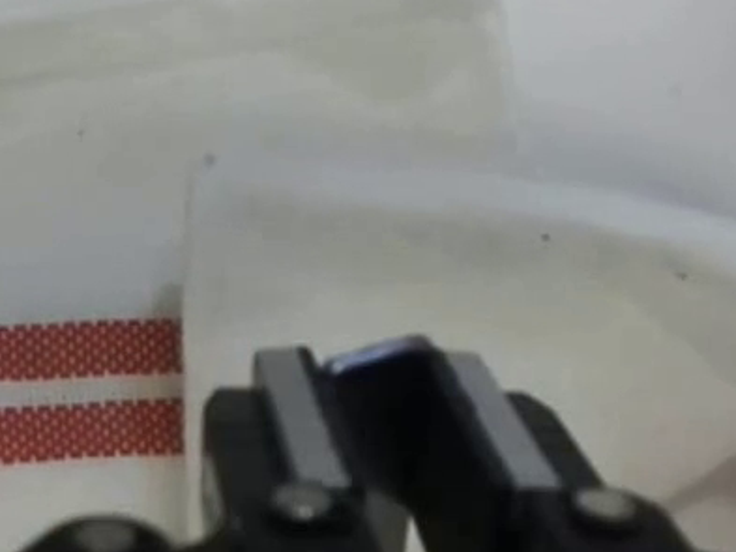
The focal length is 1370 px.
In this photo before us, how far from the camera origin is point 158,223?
243mm

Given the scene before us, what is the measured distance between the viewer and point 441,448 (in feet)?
0.527

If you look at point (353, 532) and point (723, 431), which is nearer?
point (353, 532)

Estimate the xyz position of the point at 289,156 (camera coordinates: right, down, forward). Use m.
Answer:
(-0.013, -0.020, 0.228)

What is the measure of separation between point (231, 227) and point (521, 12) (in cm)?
10.5

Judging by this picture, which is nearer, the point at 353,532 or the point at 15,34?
the point at 353,532

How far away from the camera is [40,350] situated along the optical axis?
226mm

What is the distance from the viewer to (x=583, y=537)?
13.1 centimetres

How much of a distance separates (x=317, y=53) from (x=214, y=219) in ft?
0.164

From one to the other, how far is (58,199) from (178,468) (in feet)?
0.184

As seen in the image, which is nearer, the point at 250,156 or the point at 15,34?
the point at 250,156

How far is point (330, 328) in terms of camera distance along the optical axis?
22.5cm

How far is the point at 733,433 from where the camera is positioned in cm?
25.4

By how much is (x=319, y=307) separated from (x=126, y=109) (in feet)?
0.191

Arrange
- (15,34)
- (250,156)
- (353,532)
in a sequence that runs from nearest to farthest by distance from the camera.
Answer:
(353,532) → (250,156) → (15,34)

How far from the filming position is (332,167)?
0.749 feet

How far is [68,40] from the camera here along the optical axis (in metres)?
0.253

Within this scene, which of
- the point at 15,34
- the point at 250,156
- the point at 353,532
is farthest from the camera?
the point at 15,34

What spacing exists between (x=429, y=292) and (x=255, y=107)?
0.052m

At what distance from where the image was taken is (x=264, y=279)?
22.2 cm

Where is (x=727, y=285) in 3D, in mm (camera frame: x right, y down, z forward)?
(57, 2, 239)

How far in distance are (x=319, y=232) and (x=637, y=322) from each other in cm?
5.6

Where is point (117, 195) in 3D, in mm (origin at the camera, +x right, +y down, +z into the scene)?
(-45, -15, 245)
